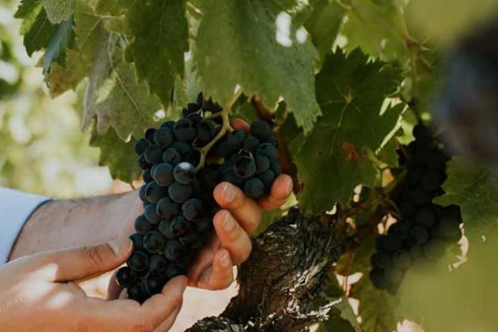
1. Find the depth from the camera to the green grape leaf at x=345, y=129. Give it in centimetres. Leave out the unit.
112.2
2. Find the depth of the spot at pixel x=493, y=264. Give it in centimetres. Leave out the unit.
56.4
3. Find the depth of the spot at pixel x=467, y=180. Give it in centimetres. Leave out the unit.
102.5
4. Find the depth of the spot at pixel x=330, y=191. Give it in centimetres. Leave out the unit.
112.1
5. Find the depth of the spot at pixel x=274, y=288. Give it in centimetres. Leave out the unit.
112.7
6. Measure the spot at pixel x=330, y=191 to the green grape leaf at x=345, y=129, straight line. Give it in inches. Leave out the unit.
2.0
